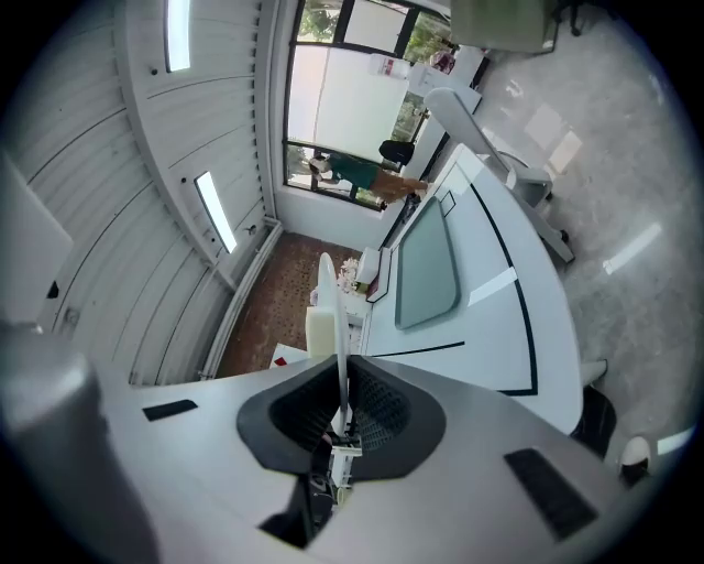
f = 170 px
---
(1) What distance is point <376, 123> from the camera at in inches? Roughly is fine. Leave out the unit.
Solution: 80
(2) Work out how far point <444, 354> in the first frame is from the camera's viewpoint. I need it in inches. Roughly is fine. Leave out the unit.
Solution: 10
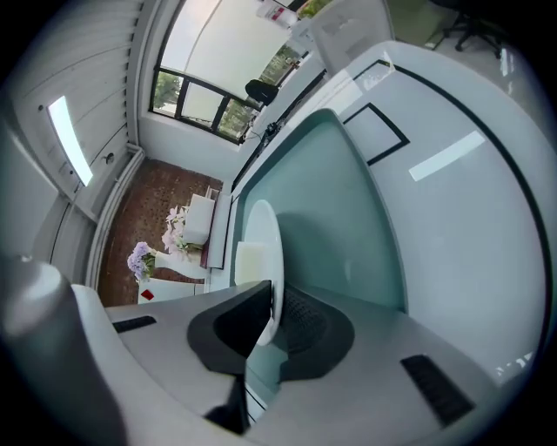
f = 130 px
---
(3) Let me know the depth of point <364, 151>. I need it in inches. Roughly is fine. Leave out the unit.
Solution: 4
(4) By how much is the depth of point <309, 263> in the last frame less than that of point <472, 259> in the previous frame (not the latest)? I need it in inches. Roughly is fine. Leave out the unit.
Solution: 6
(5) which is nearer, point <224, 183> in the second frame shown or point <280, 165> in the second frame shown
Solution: point <280, 165> in the second frame shown
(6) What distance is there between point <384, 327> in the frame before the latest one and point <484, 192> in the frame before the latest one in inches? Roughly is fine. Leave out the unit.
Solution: 20
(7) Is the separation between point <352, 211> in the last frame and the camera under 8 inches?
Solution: yes
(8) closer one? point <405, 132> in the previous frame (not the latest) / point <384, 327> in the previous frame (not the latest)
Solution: point <384, 327> in the previous frame (not the latest)
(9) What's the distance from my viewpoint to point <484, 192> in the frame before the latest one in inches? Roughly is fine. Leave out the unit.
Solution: 10
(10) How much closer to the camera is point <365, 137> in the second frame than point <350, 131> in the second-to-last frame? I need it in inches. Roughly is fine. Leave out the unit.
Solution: 83
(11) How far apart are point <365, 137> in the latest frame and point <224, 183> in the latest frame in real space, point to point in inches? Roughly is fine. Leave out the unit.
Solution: 149
